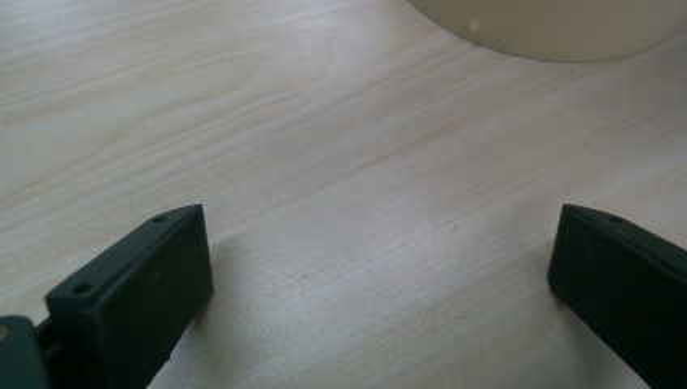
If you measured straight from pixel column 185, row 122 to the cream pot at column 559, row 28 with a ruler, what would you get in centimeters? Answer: Around 16.1cm.
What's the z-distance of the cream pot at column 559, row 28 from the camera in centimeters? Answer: Around 14.7cm.
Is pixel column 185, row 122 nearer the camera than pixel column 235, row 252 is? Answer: No.
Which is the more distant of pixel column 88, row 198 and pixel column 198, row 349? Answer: Pixel column 88, row 198.
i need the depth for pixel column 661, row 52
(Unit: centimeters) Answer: Around 16.5cm.
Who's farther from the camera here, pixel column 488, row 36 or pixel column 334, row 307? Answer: Pixel column 488, row 36.
